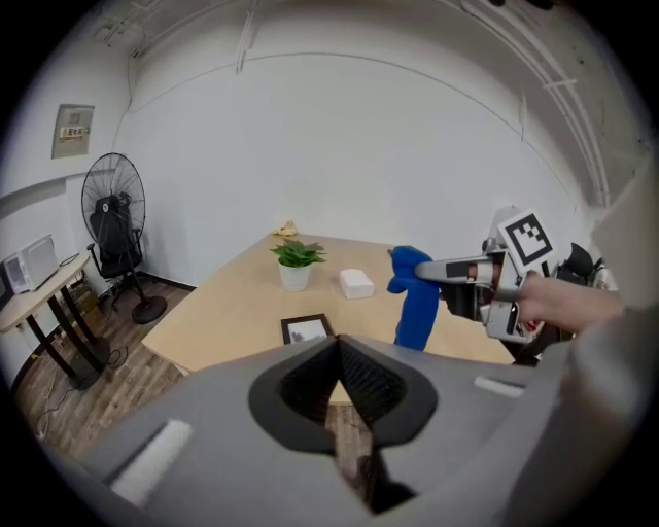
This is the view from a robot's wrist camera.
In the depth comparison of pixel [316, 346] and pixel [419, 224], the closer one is pixel [316, 346].
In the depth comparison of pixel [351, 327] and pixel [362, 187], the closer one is pixel [351, 327].
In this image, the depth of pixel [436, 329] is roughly 36.9 centimeters.
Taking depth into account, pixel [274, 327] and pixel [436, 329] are 43.2 centimeters apart.
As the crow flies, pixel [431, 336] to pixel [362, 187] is 94.9 centimeters.
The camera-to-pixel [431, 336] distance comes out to 34.7 centimeters.
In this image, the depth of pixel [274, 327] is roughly 33.8 centimeters.
